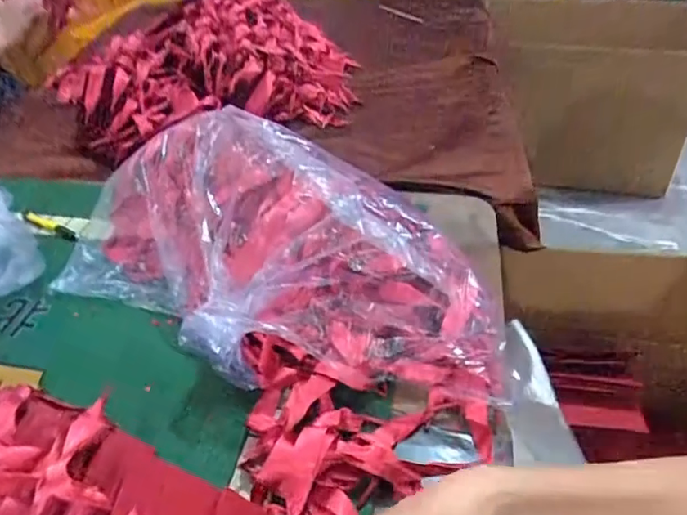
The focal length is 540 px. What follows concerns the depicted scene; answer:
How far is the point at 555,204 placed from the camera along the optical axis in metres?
1.434

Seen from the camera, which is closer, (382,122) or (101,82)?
(101,82)

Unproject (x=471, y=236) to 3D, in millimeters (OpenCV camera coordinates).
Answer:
(164, -27, 695)

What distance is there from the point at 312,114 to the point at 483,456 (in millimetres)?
648

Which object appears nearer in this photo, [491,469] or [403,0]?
[491,469]

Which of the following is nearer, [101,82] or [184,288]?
[184,288]

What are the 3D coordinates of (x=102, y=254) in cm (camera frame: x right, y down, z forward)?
(-29.8, -0.4, 67.3)

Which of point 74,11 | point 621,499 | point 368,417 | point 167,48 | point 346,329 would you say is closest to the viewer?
point 621,499

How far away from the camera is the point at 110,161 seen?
890mm

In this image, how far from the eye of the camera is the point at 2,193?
0.660 metres

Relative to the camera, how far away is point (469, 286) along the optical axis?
501mm

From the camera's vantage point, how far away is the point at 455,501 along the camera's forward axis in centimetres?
31.3

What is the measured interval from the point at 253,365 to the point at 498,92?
1.033 meters

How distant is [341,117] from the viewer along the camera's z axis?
3.100 feet

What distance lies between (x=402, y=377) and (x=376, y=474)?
0.297 ft

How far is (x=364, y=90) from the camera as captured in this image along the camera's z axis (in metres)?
1.052

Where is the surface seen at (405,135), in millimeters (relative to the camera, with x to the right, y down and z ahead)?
(131, -259, 1151)

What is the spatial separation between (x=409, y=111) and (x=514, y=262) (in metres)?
0.447

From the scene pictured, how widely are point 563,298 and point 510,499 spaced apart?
21.71 inches

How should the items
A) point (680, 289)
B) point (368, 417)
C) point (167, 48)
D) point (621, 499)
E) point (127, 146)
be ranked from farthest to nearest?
point (167, 48)
point (127, 146)
point (680, 289)
point (368, 417)
point (621, 499)

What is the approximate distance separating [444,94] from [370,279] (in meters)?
0.695

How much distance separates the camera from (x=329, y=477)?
44.3cm

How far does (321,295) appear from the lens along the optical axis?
0.525 meters
